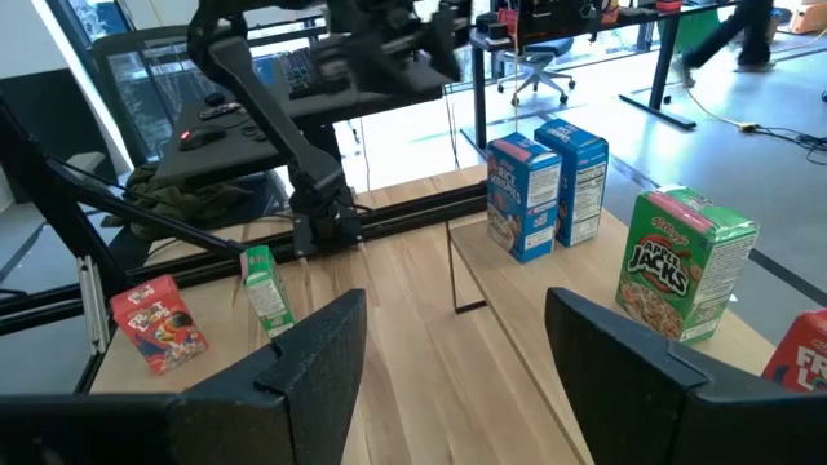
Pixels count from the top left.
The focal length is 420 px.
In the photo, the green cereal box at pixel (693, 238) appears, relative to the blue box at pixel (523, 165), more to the right.
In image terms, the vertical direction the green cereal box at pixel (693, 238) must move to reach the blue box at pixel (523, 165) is up.
